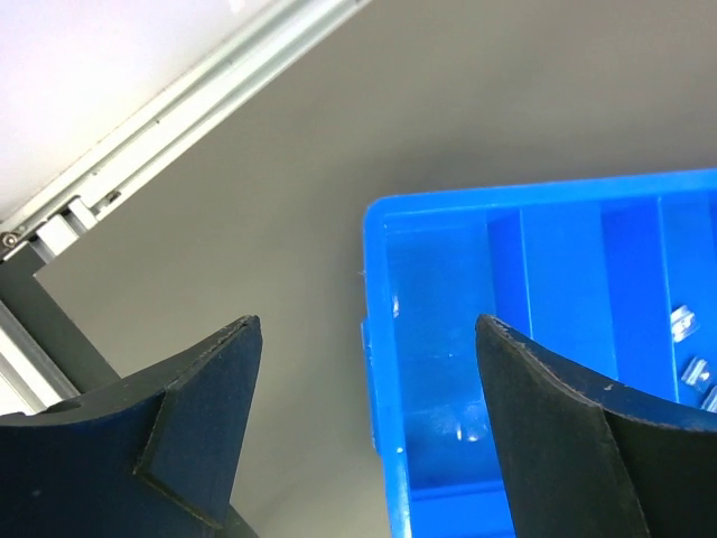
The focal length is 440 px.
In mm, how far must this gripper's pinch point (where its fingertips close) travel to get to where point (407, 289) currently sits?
156

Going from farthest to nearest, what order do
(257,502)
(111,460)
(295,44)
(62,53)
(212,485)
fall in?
1. (295,44)
2. (257,502)
3. (62,53)
4. (212,485)
5. (111,460)

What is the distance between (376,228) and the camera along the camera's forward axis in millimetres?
224

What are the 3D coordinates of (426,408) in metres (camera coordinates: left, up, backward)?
(-0.043, -0.096, -0.301)

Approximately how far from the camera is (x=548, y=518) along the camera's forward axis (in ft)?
0.292

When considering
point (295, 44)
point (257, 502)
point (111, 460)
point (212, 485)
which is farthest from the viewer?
point (295, 44)

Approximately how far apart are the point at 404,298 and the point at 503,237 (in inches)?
3.02

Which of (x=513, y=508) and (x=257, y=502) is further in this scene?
(x=257, y=502)

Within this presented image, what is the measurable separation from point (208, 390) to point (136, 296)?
234mm

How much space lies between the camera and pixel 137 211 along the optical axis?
303 mm

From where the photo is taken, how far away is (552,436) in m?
0.086

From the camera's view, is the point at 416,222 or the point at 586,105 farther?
the point at 586,105

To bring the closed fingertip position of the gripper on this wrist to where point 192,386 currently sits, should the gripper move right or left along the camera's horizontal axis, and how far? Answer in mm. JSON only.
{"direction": "left", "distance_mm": 38}

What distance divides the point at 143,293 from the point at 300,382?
0.125 meters

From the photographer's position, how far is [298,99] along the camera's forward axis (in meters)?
0.308

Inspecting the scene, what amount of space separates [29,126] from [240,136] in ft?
0.442

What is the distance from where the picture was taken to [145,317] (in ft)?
0.989

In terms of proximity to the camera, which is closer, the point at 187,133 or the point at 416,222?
the point at 416,222

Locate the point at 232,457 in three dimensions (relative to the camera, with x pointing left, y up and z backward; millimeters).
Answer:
(36, -52, -119)

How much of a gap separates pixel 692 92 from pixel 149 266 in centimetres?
41.1

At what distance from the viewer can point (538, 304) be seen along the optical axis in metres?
0.305

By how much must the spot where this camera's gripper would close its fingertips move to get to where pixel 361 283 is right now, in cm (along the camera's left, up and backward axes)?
(0.3, 1.0, -15.7)

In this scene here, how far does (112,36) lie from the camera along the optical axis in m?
0.271

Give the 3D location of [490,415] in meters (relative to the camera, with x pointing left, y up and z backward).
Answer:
(-0.038, -0.044, -0.132)

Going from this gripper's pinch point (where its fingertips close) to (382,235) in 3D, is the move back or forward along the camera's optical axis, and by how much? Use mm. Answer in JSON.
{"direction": "forward", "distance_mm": 75}

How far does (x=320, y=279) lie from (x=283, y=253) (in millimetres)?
31

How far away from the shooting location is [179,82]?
329 millimetres
